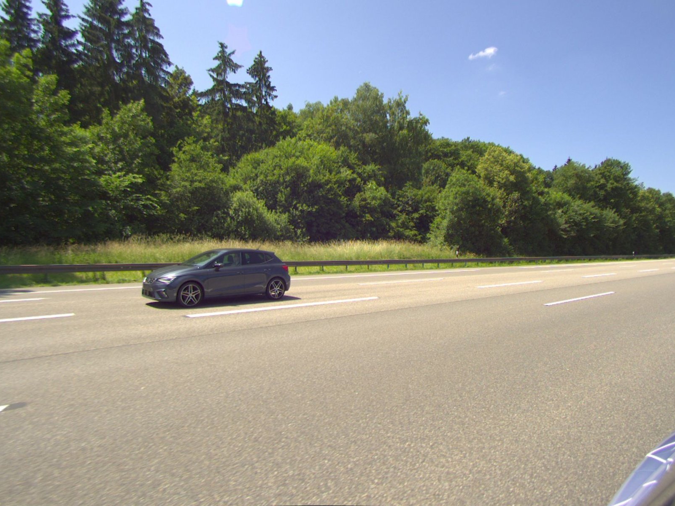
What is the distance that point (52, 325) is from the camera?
25.1 ft

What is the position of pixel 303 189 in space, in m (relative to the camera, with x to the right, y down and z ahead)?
(-3.20, -5.78, 39.67)

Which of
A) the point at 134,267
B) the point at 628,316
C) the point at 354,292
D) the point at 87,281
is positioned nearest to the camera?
the point at 628,316

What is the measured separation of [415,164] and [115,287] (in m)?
50.7

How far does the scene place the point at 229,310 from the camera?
32.1ft

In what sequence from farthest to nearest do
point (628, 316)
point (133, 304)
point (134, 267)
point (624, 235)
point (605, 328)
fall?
1. point (624, 235)
2. point (134, 267)
3. point (133, 304)
4. point (628, 316)
5. point (605, 328)

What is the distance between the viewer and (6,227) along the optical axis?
25.8 m

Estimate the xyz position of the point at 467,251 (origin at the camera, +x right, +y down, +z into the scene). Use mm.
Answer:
(13520, -163, 44001)

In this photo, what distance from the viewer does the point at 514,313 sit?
9.97 m

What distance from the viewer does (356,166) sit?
5406 centimetres

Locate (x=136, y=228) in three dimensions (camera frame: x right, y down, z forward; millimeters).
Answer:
(-14907, -1740, 30586)

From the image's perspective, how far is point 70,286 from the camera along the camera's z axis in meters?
15.2

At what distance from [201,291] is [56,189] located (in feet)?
74.3

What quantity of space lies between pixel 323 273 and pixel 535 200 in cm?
4133

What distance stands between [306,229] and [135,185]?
49.9ft

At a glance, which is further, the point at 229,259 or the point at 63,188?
the point at 63,188

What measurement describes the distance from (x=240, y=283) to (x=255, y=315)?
226 centimetres

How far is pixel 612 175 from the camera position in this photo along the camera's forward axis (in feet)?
254

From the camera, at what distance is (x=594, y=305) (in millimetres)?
11425

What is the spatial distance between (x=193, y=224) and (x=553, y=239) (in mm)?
49696

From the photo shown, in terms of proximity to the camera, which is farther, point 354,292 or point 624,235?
point 624,235

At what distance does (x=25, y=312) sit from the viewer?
29.9 feet

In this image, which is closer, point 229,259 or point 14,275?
point 229,259
